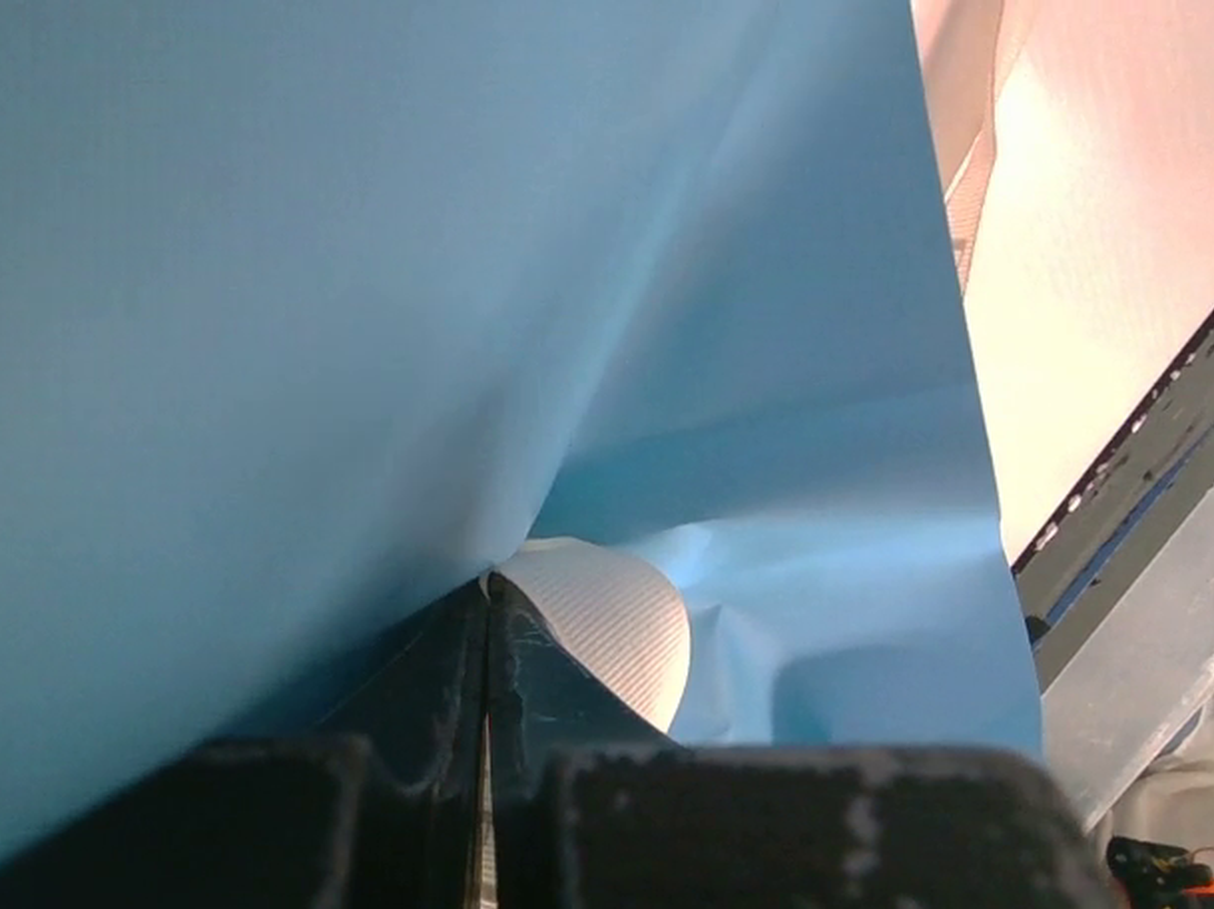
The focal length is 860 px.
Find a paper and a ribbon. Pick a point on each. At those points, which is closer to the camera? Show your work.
Paper: at (146, 298), depth: about 10.2 cm
Ribbon: at (616, 628), depth: about 13.6 cm
Compare the depths: 10.2 < 13.6
Closer: paper
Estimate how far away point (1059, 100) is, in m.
0.179
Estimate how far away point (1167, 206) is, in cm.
22.9
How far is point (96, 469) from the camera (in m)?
0.106
